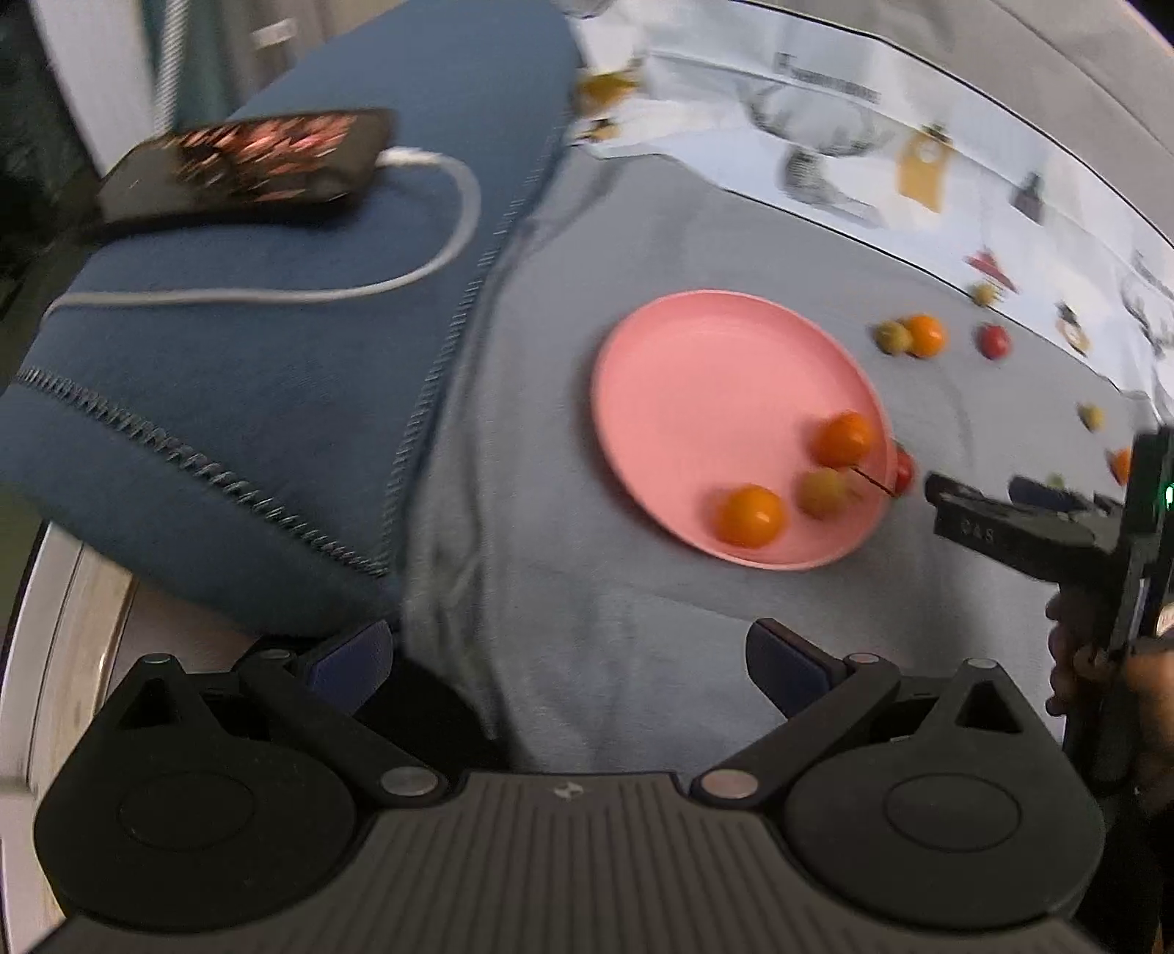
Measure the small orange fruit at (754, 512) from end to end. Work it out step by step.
Physical size ≈ 3.4 cm
Edge pixels: (743, 547), (763, 487)
Apparent size = √((763 − 743)² + (547 − 487)²) = 63 px
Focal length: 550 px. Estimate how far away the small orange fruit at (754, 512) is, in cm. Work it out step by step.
Distance = focal length × physical size ÷ apparent size = 550 × 3.4 ÷ 63 = 29.7 cm
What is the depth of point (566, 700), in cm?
26.4
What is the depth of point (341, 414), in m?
0.20
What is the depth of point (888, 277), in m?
0.43
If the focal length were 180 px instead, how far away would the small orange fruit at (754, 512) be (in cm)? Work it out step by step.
Distance = focal length × physical size ÷ apparent size = 180 × 3.4 ÷ 63 = 9.7 cm
